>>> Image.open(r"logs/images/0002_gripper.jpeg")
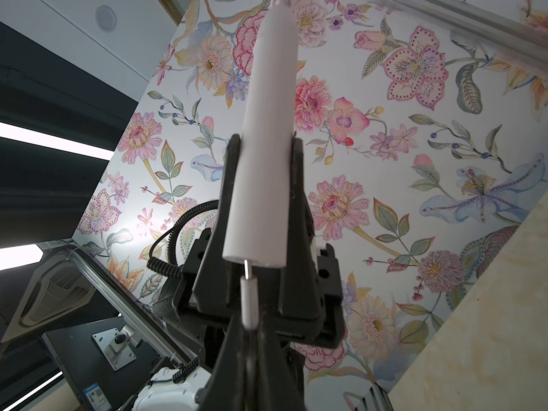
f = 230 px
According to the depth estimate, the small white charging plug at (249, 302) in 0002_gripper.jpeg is 3.2 in from the camera.
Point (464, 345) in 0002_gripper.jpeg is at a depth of 17.1 in.
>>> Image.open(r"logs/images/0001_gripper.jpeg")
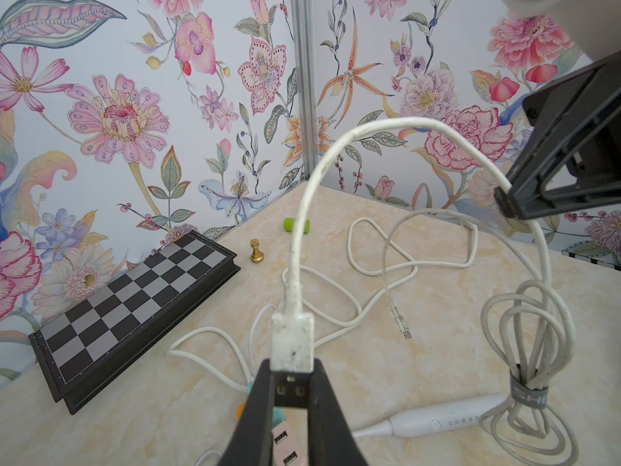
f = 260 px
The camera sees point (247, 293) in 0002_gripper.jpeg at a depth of 3.2 in.
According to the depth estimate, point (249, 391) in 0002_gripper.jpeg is 2.8 in from the camera.
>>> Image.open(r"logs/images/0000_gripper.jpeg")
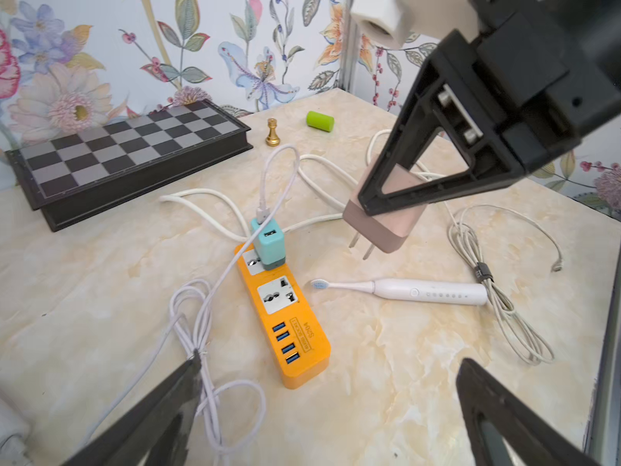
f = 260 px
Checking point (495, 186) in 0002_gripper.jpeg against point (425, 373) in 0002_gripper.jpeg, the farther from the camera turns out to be point (495, 186) in 0002_gripper.jpeg.
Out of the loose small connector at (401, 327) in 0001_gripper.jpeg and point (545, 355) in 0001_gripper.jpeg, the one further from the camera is the loose small connector at (401, 327) in 0001_gripper.jpeg.
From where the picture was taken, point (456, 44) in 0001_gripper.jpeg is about 20.7 in away.
